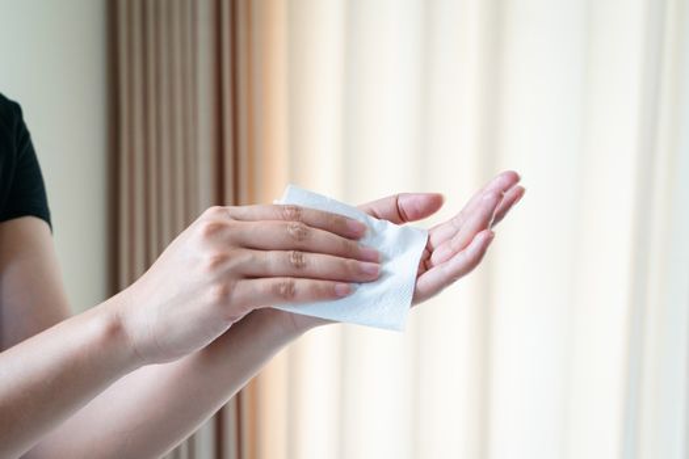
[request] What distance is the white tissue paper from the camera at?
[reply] ~73.9 cm.
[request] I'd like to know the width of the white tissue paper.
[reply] ~12.5 cm.
